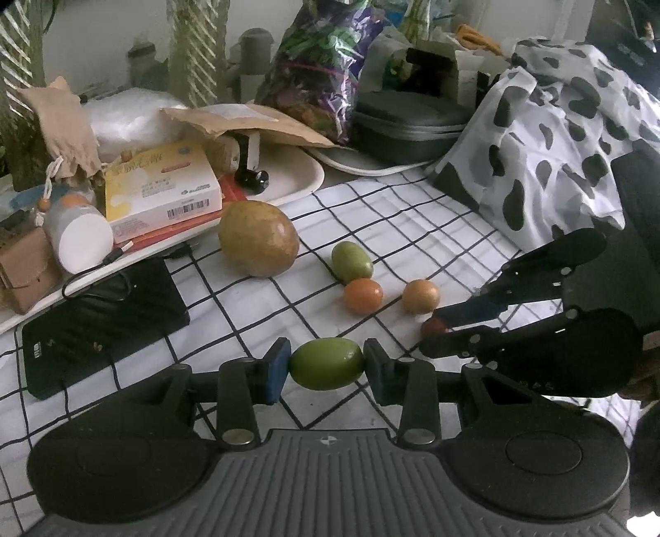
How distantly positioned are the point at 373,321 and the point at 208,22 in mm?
367

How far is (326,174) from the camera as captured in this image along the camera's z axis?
0.345 metres

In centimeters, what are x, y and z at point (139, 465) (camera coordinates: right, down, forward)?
(-3.8, 3.9, 4.5)

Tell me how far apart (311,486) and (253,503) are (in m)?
0.011

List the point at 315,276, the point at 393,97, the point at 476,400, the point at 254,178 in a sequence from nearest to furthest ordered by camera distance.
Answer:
the point at 476,400, the point at 315,276, the point at 254,178, the point at 393,97

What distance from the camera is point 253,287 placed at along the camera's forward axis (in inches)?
9.03

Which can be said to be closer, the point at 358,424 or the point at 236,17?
the point at 358,424

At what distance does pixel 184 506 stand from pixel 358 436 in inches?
1.58

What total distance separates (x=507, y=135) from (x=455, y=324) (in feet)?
0.916

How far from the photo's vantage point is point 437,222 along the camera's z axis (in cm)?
32.1

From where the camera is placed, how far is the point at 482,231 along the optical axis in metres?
0.327

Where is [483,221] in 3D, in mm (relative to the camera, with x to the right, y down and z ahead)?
(194, -67, 344)

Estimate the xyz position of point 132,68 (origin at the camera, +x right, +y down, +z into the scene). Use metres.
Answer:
(-0.435, -0.459, 0.461)

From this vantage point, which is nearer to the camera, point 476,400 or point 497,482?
point 497,482

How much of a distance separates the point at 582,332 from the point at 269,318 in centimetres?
19.8

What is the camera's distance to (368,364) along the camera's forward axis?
0.421 ft

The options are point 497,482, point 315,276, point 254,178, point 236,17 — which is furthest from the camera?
point 236,17

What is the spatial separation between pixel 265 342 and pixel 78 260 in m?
0.165

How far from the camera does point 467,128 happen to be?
35.1 centimetres

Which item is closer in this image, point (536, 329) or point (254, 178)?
point (536, 329)

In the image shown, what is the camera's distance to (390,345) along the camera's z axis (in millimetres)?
215

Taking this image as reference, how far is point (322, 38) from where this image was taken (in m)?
0.285

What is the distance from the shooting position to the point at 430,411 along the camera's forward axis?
0.070 metres
